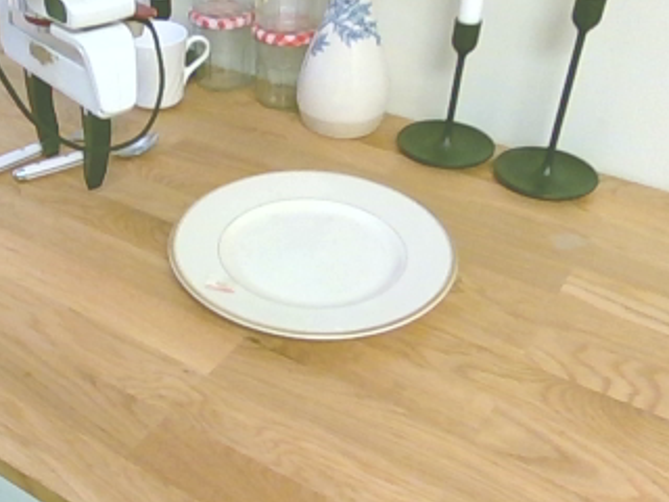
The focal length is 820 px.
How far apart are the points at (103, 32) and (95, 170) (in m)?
0.149
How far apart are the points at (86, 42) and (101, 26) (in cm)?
1.9
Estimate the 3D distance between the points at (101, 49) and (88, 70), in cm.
2.1
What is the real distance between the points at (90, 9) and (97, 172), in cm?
17.4
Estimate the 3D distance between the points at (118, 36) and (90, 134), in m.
0.104
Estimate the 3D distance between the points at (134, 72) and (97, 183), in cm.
13.7
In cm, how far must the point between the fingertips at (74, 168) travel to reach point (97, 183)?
4.8
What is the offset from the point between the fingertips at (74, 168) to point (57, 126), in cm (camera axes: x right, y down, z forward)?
-1.9, -4.5, 1.1
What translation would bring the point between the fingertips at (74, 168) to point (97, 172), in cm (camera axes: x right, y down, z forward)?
3.0, 1.0, -4.2
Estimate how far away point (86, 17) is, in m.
0.672
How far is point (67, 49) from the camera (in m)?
0.727
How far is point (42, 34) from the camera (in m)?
0.756
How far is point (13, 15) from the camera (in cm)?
79.0
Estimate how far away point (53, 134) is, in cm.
85.7
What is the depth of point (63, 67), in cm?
74.1
